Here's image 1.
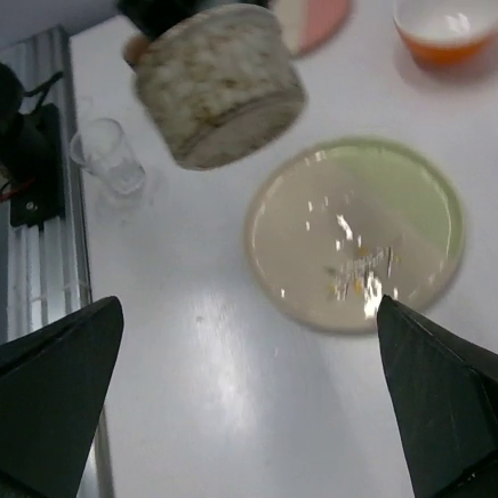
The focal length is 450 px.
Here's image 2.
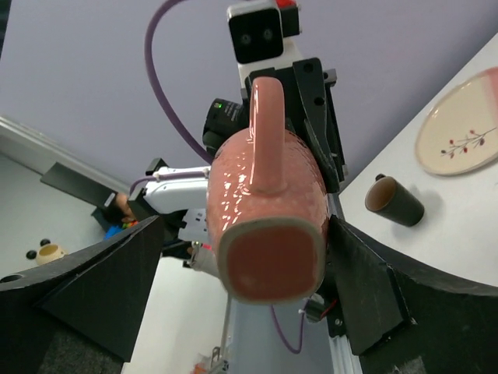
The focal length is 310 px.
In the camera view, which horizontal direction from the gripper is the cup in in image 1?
Left
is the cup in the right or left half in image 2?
Right
